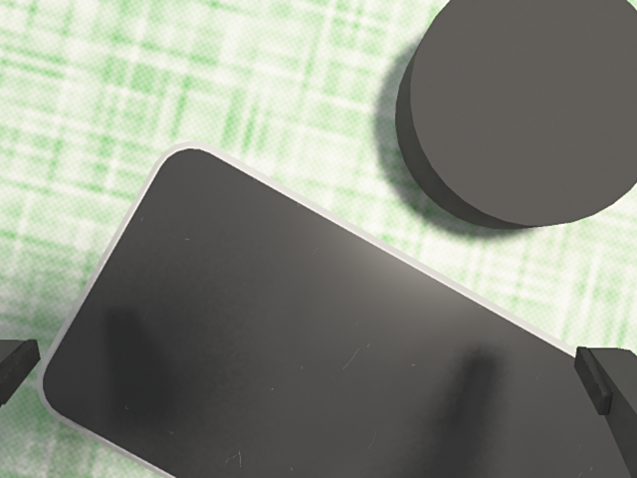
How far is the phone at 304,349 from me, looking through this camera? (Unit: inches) I'd say 6.5 in.
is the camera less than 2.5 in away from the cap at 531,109 No.
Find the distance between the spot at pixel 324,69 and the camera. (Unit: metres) About 0.174 m.
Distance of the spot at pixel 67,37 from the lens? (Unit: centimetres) That's 17.3 cm.
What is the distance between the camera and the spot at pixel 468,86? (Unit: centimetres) 14.9 cm from the camera.
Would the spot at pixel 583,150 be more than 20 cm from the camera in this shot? No.
